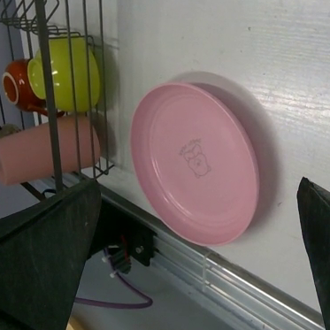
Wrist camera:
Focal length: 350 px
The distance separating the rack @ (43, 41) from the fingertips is 30 cm.
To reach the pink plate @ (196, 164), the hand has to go left.
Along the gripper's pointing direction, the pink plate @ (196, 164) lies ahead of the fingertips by 17 cm.
